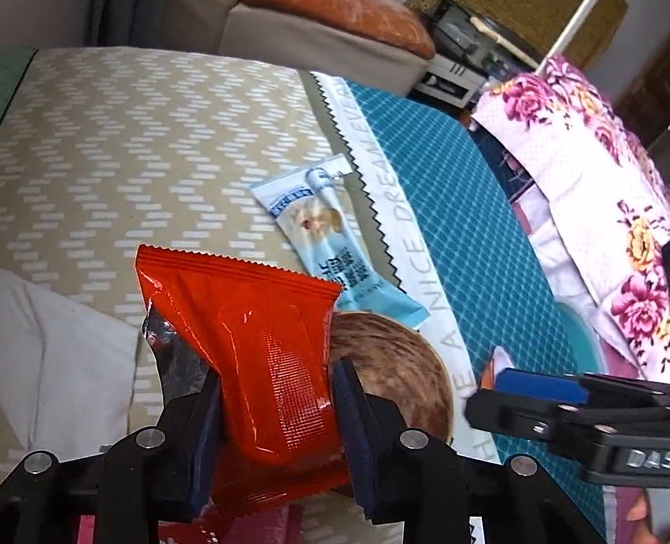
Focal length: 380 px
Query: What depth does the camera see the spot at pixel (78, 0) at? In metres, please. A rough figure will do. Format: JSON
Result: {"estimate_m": 0.53}
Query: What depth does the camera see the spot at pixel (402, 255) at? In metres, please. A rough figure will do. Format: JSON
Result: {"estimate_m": 0.29}
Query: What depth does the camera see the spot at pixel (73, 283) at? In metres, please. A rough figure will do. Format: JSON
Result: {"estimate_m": 0.17}
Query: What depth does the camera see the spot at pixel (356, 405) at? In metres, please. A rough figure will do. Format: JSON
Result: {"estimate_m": 0.09}
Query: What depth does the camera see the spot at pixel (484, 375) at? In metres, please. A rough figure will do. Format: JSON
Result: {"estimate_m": 0.27}
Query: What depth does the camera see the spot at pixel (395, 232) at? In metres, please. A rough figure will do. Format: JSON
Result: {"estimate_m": 0.30}
